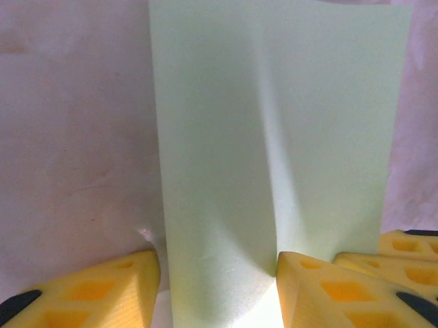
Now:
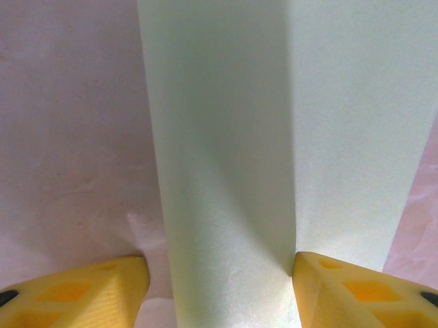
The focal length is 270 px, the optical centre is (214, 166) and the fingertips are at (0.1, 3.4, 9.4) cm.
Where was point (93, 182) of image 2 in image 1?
[108, 176]
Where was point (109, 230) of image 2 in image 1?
[121, 225]
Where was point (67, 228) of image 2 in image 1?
[81, 225]
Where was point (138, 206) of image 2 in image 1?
[150, 196]
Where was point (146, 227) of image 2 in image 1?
[156, 218]
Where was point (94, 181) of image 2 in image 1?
[109, 174]
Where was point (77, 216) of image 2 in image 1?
[91, 212]
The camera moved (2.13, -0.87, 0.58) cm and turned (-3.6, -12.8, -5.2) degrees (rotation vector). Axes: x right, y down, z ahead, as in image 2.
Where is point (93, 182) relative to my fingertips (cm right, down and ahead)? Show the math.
In image 1: (108, 176)
Lens distortion: small
With the camera's turn undone = (108, 176) rotated by (3.6, 12.8, 5.2) degrees = (173, 152)
Disparity in x = 173 − 93 = 80 px
Pixels from centre = 173 − 214 = -41 px
Depth = (focal length × move right − pixels from centre × move ahead) ÷ disparity = (270 × 2.13 − (-41) × 0.58) ÷ 80 = (575.1 − (-23.78)) ÷ 80 = 598.88 ÷ 80 = 7.5 cm
Right of the camera = (x − centre x) × depth ÷ focal length = (93 − 214) × 7.5 ÷ 270 = -3.4 cm
Down from the camera = (y − centre y) × depth ÷ focal length = (182 − 166) × 7.5 ÷ 270 = 0.4 cm
Offset = (right, down, depth) − fingertips = (-3.4, 0.4, 7.5) − (0.1, 3.4, 9.4) = (-3.5, -3.0, -1.9) cm
Is that point where the fingertips would close? no
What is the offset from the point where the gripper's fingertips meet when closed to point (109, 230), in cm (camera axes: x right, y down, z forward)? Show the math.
In image 1: (121, 225)
Lens distortion: small
With the camera's turn undone = (121, 225) rotated by (3.6, 12.8, 5.2) degrees = (181, 199)
Disparity in x = 181 − 109 = 72 px
Pixels from centre = 181 − 214 = -33 px
Depth = (focal length × move right − pixels from centre × move ahead) ÷ disparity = (270 × 2.13 − (-33) × 0.58) ÷ 72 = (575.1 − (-19.14)) ÷ 72 = 594.24 ÷ 72 = 8.3 cm
Right of the camera = (x − centre x) × depth ÷ focal length = (109 − 214) × 8.3 ÷ 270 = -3.2 cm
Down from the camera = (y − centre y) × depth ÷ focal length = (230 − 166) × 8.3 ÷ 270 = 2.0 cm
Offset = (right, down, depth) − fingertips = (-3.2, 2.0, 8.3) − (0.1, 3.4, 9.4) = (-3.3, -1.4, -1.1) cm
Is that point where the fingertips would close? maybe
